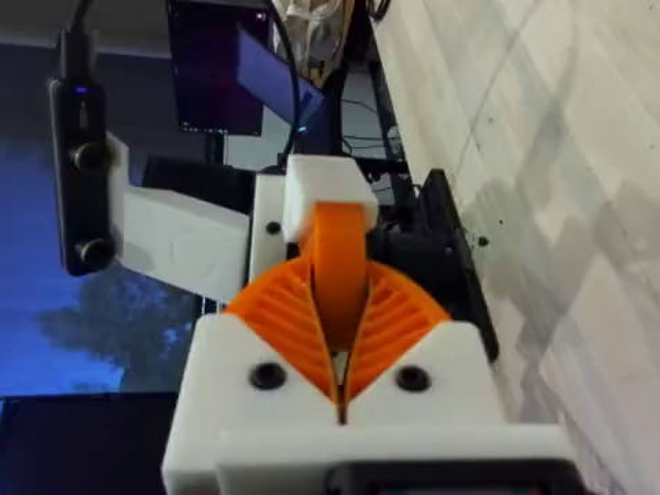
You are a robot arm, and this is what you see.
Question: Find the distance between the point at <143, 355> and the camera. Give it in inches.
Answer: Roughly 77.3 in

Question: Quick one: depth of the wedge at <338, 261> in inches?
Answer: Roughly 6.8 in

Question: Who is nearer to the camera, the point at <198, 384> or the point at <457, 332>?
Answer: The point at <198, 384>

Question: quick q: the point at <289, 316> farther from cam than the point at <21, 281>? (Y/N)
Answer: N

